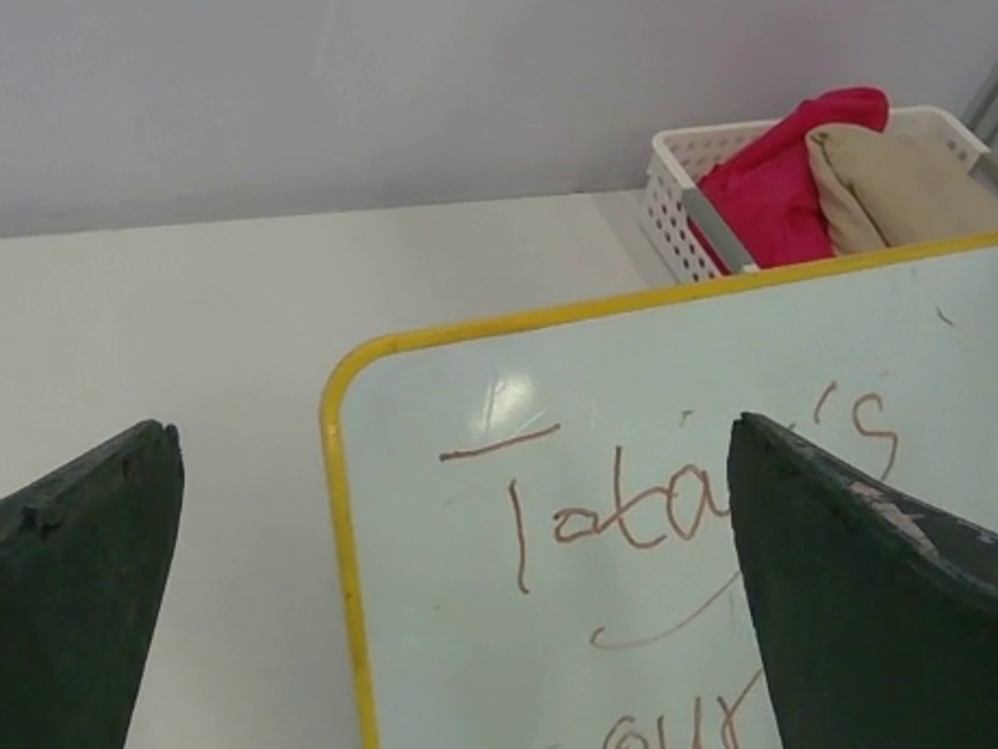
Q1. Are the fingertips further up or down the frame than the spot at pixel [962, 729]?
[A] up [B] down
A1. [A]

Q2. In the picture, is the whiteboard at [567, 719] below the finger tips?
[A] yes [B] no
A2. [A]

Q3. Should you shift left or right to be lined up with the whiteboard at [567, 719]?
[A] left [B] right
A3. [B]

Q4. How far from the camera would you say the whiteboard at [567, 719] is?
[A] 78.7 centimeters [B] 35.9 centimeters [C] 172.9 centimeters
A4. [B]

